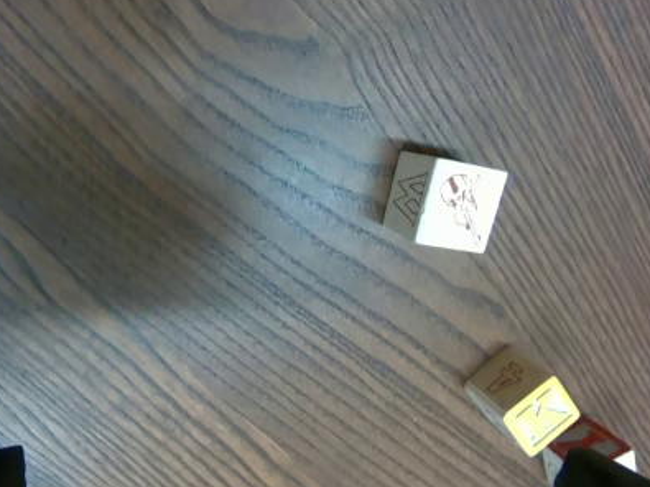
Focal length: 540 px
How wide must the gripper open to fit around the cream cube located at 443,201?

3.9 cm

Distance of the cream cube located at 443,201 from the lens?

19.0 cm

